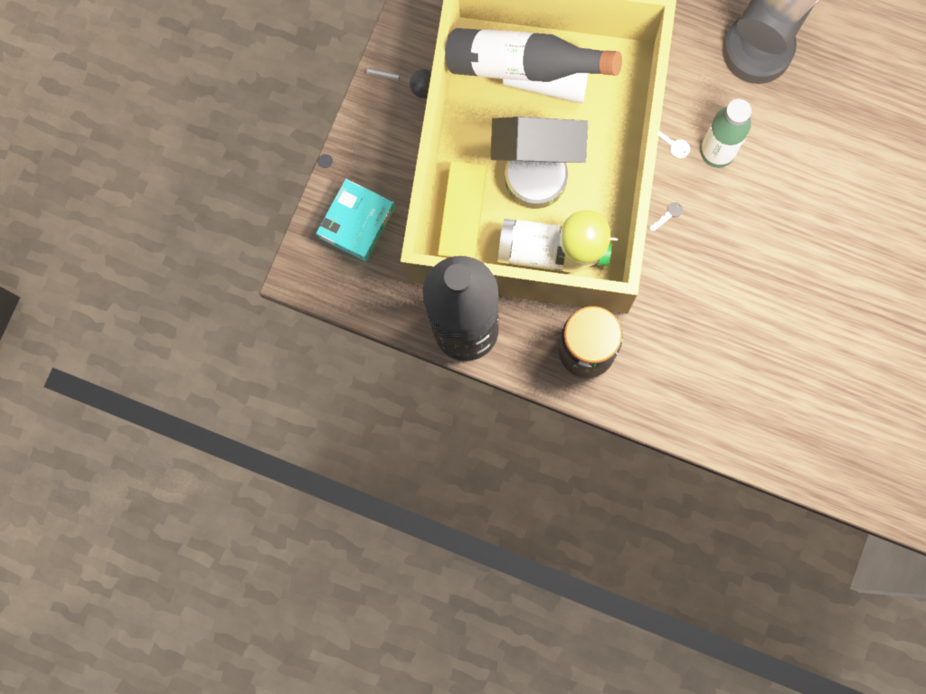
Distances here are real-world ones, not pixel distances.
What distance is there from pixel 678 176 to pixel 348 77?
3.727 feet

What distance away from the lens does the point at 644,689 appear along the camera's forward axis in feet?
7.872

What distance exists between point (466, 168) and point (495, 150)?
7.0 cm

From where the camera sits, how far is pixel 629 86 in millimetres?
1715

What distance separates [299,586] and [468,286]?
1.257 m

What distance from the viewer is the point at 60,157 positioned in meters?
2.624

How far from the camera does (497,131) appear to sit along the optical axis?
1.601m

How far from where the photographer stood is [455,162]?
1670mm

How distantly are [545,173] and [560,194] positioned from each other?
35 mm

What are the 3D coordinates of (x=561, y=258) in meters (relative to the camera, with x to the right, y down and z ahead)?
(0.129, -0.116, 1.623)

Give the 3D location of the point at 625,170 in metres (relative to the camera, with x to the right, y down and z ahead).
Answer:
(0.222, -0.242, 1.695)

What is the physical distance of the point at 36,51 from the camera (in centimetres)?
266.7

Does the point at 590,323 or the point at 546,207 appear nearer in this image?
the point at 590,323

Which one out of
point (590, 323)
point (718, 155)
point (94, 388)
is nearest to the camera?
point (94, 388)

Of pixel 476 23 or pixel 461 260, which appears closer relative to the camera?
pixel 461 260

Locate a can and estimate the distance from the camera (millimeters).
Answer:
(535, 182), 1659 millimeters

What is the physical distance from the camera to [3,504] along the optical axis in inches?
98.50

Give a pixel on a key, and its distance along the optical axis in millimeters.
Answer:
[669,214], 1683 millimeters

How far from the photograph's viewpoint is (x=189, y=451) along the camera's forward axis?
250.8 centimetres
